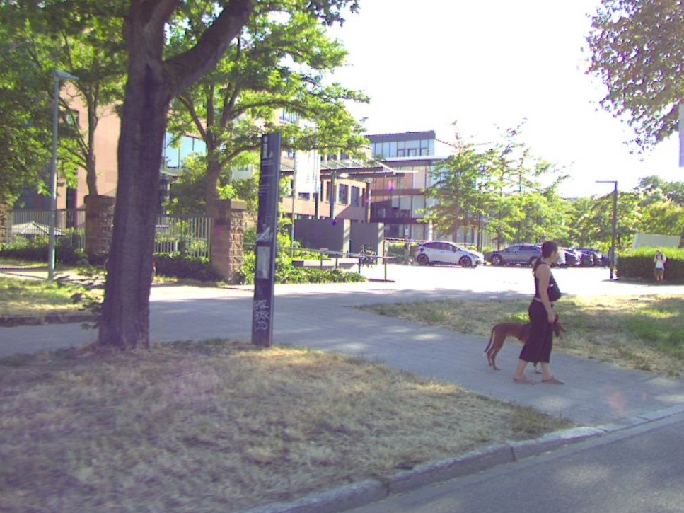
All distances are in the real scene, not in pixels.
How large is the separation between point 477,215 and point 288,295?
41976mm

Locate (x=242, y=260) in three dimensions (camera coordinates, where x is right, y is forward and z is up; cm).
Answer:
(-317, 2192, -14)

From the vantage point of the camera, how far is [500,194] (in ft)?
178

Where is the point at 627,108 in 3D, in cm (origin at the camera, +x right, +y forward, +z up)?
(1111, 2897, 559)

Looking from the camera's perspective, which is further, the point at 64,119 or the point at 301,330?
the point at 64,119

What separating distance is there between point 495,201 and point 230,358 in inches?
1969

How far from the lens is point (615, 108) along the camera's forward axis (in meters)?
34.0

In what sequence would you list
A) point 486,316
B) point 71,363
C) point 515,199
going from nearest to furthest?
1. point 71,363
2. point 486,316
3. point 515,199

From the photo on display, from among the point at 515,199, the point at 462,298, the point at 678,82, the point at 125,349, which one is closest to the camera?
the point at 125,349

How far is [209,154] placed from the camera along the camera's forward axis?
1979 cm

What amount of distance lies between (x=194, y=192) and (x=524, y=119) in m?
39.7

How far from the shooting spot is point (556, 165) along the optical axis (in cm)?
7669

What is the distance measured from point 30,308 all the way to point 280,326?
3.95 metres

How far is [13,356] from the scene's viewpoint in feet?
22.7

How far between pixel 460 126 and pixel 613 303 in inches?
1289

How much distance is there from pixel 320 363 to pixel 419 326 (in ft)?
14.2

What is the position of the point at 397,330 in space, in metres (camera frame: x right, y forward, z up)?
(0.85, 11.36, -1.14)

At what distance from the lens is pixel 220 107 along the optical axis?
21.1 m

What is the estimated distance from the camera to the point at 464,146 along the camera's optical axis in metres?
51.4

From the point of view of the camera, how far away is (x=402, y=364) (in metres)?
8.45

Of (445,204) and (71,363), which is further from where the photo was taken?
(445,204)

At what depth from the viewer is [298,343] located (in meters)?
9.56

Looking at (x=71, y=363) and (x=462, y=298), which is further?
(x=462, y=298)
